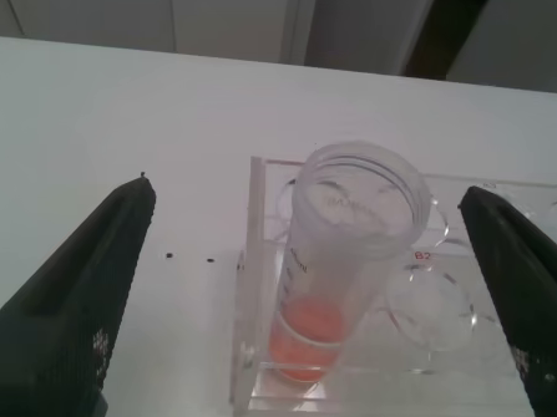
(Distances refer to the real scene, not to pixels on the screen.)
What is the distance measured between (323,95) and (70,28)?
1020 millimetres

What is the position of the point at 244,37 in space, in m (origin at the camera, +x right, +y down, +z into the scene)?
(-0.071, -0.359, 0.853)

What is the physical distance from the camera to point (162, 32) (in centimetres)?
105.1

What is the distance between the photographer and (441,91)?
0.310 meters

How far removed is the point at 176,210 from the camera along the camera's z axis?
21.6 cm

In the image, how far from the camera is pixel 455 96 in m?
0.309

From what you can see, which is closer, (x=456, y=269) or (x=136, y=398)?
(x=136, y=398)

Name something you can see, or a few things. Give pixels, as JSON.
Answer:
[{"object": "upright red-orange tube", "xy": [342, 275]}]

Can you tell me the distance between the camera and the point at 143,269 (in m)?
0.194

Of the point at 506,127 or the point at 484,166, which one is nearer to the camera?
the point at 484,166

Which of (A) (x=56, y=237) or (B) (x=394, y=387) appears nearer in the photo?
(B) (x=394, y=387)

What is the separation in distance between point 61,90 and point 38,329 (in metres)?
0.233

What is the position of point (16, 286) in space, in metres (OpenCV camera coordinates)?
(-0.119, 0.036, 0.180)

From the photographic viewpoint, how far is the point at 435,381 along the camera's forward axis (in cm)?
17.5

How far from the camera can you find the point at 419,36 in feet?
2.950

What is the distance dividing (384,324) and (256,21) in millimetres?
754

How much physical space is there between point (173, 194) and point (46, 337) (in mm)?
156

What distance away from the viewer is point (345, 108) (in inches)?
11.20
